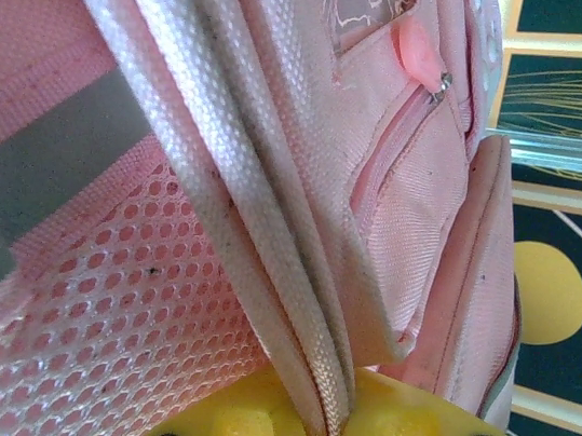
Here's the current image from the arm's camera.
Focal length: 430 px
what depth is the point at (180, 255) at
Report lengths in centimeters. 9.0 cm
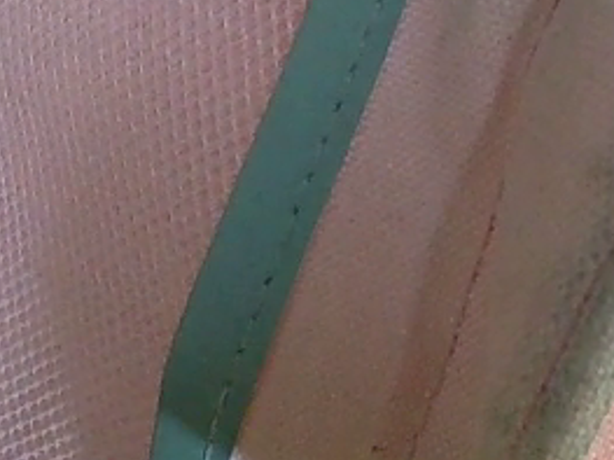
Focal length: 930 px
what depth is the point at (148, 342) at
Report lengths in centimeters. 13.1 cm
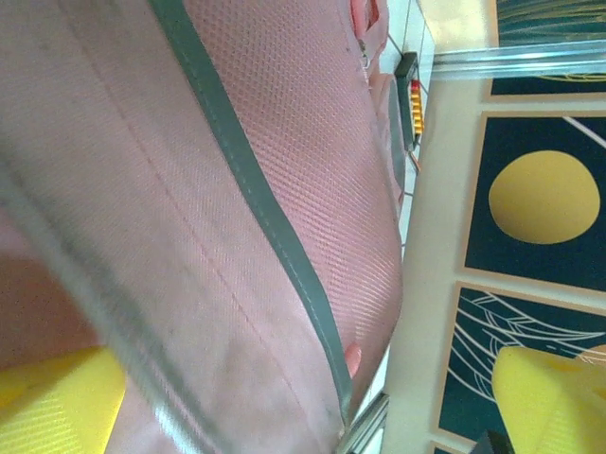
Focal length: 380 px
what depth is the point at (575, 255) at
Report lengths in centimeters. 68.1 cm
